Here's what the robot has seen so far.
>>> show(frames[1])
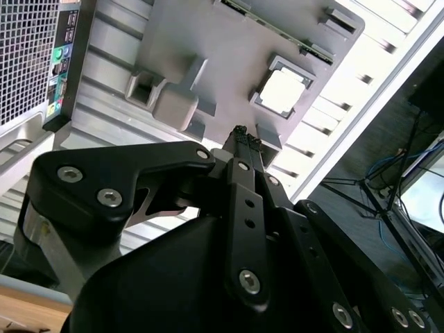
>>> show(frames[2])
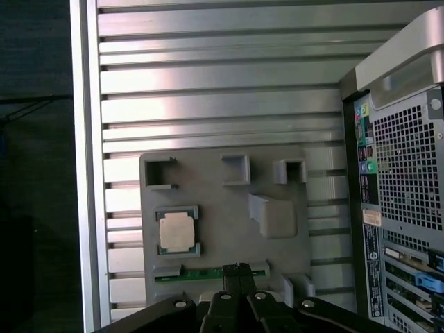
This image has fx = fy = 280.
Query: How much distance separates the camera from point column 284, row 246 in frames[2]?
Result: 14.3 in
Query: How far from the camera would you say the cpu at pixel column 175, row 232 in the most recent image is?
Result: 13.6 in
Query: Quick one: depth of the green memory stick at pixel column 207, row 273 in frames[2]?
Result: 13.5 in
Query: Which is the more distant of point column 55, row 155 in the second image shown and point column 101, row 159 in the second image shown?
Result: Point column 55, row 155 in the second image shown
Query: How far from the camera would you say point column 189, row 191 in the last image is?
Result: 14.3 in
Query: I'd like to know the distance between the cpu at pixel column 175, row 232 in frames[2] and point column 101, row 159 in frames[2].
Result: 5.5 in
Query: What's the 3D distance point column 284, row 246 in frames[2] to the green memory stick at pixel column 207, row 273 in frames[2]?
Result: 4.2 in
